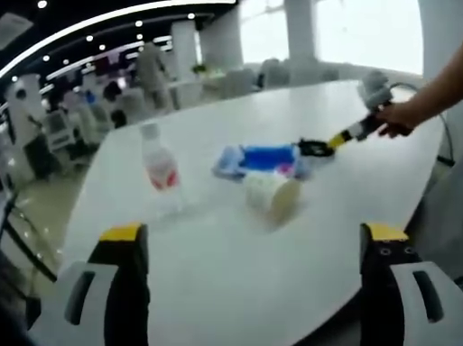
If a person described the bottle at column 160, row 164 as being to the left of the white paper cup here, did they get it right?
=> yes
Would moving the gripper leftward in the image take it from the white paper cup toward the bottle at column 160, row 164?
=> yes
